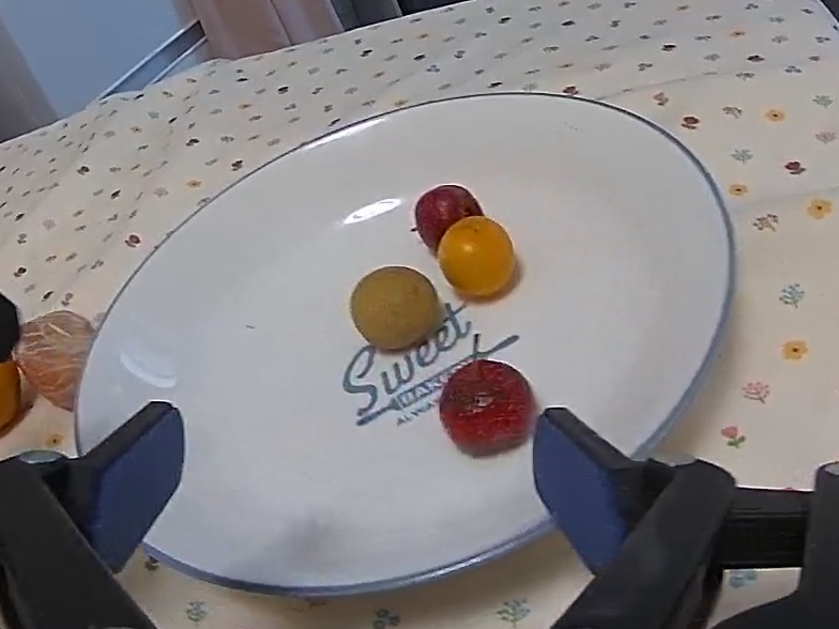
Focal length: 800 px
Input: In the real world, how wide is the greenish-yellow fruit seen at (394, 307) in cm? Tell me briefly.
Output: Around 2.8 centimetres, I'd say.
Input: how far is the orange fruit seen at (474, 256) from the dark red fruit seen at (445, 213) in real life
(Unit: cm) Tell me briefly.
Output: That's roughly 2.7 centimetres.
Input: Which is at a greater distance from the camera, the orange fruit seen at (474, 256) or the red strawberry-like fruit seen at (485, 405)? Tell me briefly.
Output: That's the orange fruit.
